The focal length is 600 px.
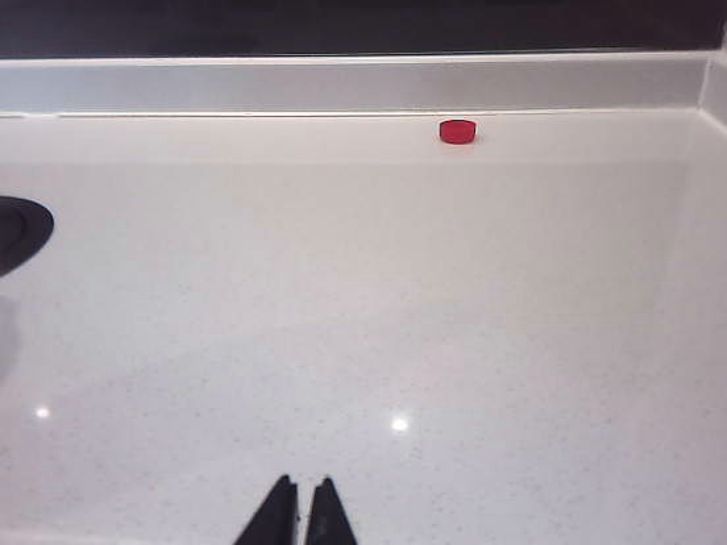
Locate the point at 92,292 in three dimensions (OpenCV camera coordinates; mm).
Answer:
(-148, 11, 330)

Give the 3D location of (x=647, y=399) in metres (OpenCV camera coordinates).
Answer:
(0.119, 0.053, 0.252)

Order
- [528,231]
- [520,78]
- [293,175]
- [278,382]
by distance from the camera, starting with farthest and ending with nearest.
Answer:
[520,78], [293,175], [528,231], [278,382]

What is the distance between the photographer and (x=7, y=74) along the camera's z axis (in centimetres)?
61.4

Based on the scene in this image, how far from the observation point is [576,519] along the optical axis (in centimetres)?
20.3

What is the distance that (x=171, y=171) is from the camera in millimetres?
483

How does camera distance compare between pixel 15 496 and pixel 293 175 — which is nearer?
pixel 15 496

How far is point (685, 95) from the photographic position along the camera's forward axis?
601mm

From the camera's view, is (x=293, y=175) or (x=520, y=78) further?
(x=520, y=78)

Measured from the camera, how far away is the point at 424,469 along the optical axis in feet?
0.732

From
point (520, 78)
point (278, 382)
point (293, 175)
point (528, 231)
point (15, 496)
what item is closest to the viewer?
point (15, 496)

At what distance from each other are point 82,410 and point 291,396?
0.087m

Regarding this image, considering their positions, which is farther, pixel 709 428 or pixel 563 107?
pixel 563 107

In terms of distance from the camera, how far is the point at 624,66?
58.9 centimetres

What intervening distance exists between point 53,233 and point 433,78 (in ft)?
1.255

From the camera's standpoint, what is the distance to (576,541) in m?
0.197

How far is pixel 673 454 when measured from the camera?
8.91 inches

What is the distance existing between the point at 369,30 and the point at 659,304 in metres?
0.413

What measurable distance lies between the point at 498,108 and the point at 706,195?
24.2cm

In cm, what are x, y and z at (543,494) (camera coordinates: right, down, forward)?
(6.3, 7.8, 21.3)

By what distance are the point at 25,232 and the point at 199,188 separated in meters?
0.119

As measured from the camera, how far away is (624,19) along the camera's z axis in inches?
22.97

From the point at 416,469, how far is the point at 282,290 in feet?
0.460
